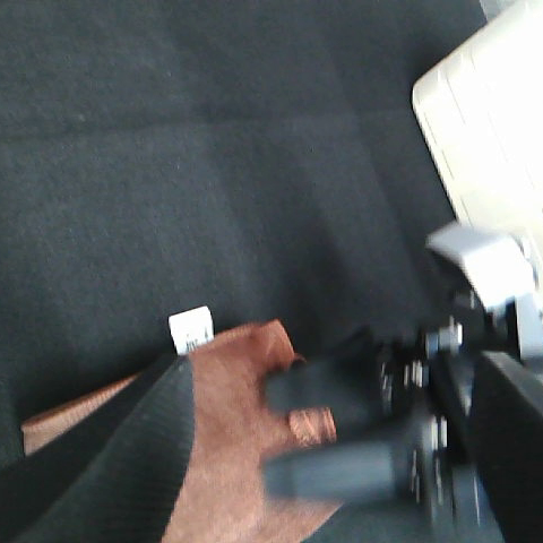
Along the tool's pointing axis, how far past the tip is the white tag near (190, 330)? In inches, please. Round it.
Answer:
8 in
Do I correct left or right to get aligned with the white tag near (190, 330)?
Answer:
left
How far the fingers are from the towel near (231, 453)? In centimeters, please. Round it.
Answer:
24 cm
